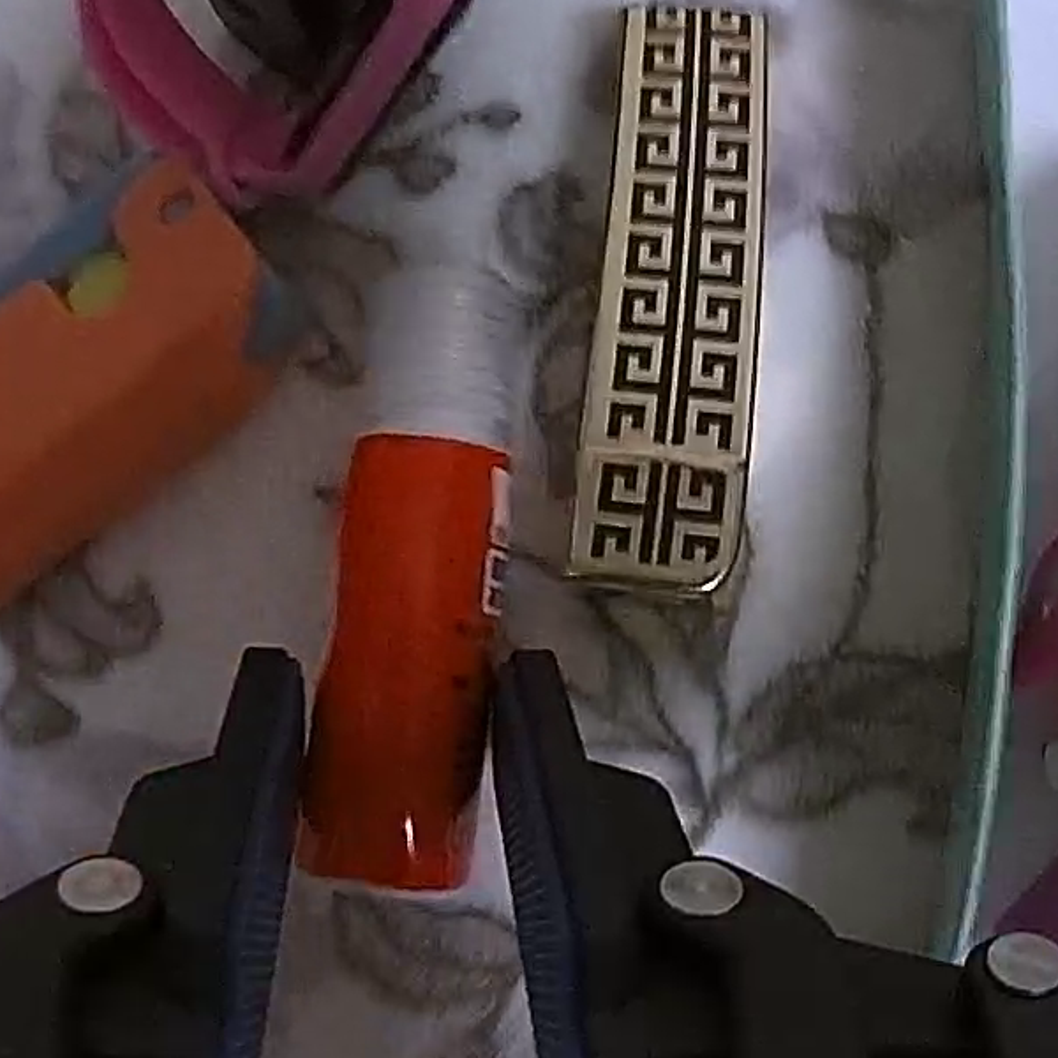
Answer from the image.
### Which would a vertical shutter slit moving right-to-left across the frame expose first, the orange-blue toy or the key-patterned clip?
A. the key-patterned clip B. the orange-blue toy
A

### If the orange-blue toy is pushed straight away from the key-patterned clip, which way does the orange-blue toy slide in the image, right or left?
A. right B. left
B

